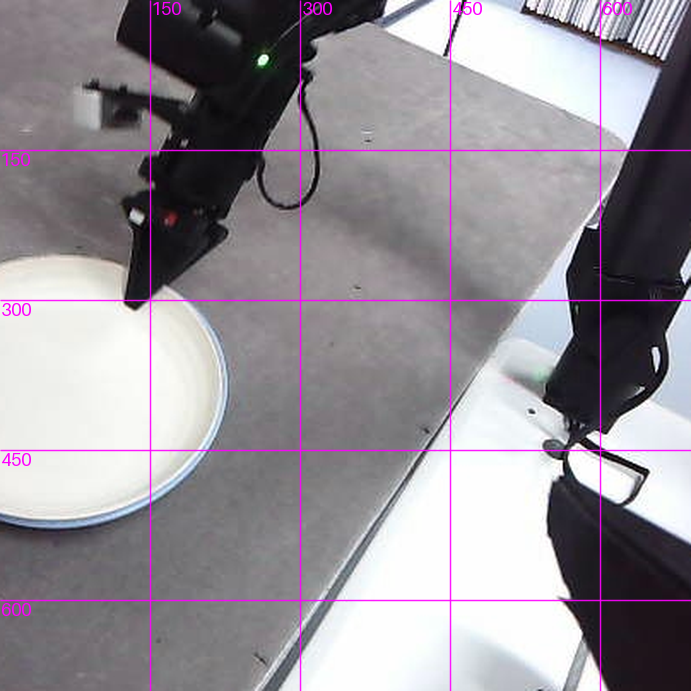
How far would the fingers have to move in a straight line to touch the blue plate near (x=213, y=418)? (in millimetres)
426

